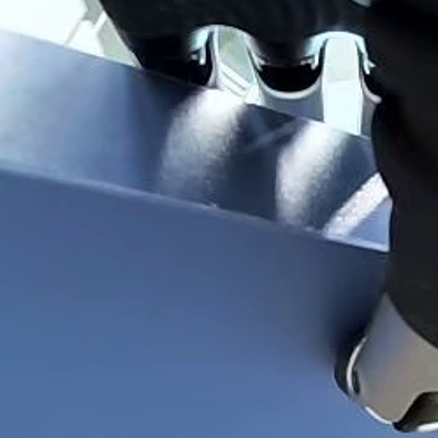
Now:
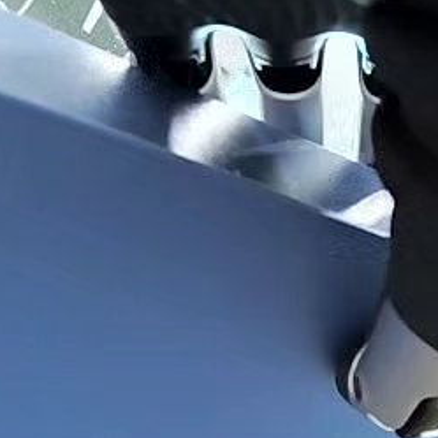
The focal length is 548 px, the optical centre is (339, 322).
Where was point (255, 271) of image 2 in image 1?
hidden
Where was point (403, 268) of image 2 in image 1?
on the gripper
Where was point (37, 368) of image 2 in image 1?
[247, 378]
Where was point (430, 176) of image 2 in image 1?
on the gripper
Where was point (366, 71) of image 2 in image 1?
on the gripper
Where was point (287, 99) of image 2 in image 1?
on the gripper
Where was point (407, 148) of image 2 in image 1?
on the gripper
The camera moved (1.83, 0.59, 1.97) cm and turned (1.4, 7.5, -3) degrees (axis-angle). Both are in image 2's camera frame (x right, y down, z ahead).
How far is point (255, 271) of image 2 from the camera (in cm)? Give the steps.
In image 1: hidden, so can't triangulate
Estimated depth ≈ 10.4 cm
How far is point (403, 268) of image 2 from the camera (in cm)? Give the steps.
In image 1: it moves with the camera, so can't triangulate
Estimated depth ≈ 7.8 cm
